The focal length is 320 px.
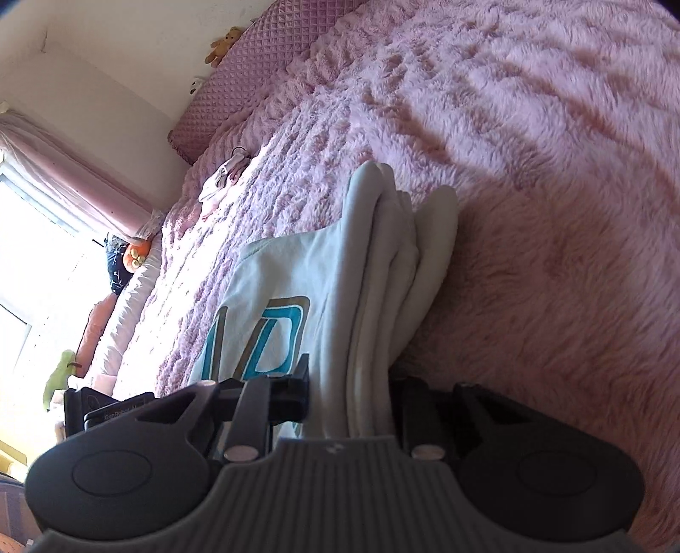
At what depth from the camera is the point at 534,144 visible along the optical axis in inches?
6.56

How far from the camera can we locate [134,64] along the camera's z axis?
1.568 meters

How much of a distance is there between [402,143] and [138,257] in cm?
169.4

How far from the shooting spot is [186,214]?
4.754 feet

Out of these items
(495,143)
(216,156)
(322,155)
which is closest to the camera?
(495,143)

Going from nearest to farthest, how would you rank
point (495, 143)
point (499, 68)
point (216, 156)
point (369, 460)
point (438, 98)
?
point (369, 460)
point (495, 143)
point (499, 68)
point (438, 98)
point (216, 156)

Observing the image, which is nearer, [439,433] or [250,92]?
[439,433]

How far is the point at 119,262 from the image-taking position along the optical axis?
5.165 feet

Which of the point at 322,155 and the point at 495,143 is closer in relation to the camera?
the point at 495,143

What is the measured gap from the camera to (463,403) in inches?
2.93

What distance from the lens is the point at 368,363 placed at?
9.3 cm

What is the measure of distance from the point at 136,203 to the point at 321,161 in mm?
1543

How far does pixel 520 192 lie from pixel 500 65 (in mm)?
207

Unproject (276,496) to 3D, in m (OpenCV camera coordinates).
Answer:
(-0.010, 0.037, 0.046)

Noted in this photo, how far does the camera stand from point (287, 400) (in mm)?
88

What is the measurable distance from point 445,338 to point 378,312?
0.072 meters

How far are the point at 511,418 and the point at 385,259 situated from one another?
64 mm

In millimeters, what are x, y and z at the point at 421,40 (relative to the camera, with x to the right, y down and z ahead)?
(187, -532, 524)

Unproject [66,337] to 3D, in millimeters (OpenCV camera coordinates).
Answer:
(-1812, 355, 1538)

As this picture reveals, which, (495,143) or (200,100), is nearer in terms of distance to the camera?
(495,143)

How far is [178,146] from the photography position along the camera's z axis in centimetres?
192.0

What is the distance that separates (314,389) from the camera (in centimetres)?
9.5

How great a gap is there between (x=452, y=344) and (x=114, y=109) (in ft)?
8.334
